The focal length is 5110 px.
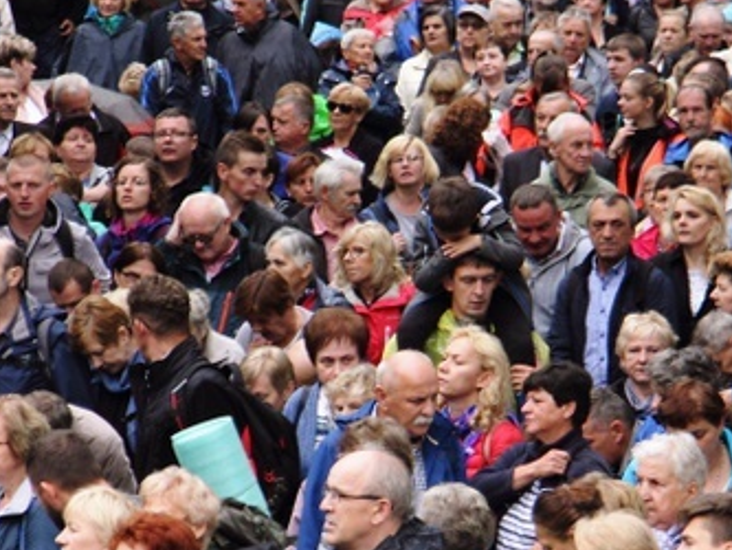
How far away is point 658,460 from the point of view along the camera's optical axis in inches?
675

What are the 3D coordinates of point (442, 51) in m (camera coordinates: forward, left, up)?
(33.12, -0.50, 1.44)

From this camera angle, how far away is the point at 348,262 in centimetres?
2292

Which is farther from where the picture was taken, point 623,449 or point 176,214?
point 176,214

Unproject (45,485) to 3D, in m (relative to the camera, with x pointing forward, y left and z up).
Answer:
(17.04, 1.07, -0.70)

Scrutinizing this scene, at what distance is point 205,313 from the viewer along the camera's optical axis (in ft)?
70.5

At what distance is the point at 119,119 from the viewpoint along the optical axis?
99.9 feet

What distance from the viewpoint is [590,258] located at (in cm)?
2394

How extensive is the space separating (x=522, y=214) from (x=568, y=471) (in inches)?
211

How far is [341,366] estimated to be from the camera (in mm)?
20491

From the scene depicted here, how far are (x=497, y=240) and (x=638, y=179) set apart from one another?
619 cm

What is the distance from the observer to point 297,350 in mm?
21873

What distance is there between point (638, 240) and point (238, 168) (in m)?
2.12

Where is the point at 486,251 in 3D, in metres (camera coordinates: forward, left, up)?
(22.19, -0.52, 0.10)

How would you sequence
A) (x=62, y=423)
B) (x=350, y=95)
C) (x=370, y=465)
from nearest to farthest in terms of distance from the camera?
(x=370, y=465) → (x=62, y=423) → (x=350, y=95)

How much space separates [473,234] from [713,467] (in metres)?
4.20

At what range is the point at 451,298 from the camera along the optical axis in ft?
73.6

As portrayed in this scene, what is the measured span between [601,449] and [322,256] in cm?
513

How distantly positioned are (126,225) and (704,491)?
873cm

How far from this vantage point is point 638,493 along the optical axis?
665 inches

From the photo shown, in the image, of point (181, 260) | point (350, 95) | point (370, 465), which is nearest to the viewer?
point (370, 465)

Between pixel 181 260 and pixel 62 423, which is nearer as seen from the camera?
pixel 62 423
